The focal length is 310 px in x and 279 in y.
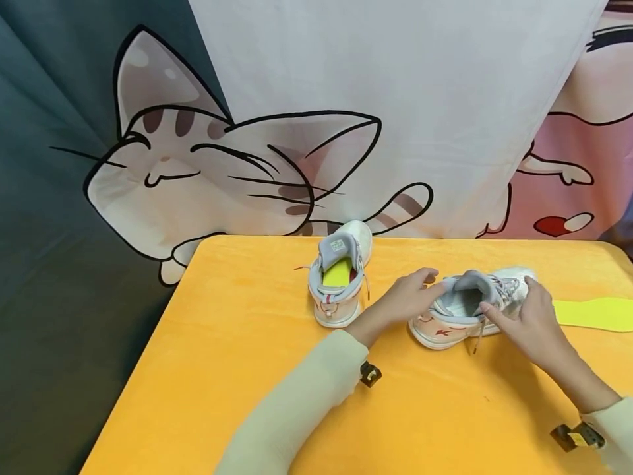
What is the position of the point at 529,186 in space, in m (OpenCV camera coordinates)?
(0.422, -0.112, 0.568)

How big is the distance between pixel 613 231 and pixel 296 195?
2.251 ft

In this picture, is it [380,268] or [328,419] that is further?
[380,268]

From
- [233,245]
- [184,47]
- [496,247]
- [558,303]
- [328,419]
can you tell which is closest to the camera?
[184,47]

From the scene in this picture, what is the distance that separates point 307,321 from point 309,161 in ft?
1.141

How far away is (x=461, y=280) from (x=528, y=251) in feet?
0.876

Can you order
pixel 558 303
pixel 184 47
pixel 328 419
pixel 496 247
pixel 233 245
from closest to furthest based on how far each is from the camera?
1. pixel 184 47
2. pixel 328 419
3. pixel 558 303
4. pixel 496 247
5. pixel 233 245

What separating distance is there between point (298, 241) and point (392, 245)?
229 mm

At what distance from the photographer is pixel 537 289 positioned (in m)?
0.440

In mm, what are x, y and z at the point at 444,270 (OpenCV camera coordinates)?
(286, 81, 664)

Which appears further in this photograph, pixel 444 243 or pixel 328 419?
pixel 444 243

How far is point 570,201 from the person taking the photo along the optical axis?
0.582m

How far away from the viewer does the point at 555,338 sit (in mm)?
382

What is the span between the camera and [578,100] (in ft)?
1.376

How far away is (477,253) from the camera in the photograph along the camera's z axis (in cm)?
67.4

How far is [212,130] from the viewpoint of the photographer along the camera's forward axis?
56.3 cm

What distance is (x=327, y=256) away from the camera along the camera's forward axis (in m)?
0.596

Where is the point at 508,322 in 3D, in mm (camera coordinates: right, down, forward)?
(274, 136, 414)

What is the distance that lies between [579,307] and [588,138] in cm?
34.9

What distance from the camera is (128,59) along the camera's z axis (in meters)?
0.495

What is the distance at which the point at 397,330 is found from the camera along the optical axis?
0.576 m

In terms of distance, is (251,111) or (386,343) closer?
(251,111)

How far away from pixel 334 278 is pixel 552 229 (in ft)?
1.692
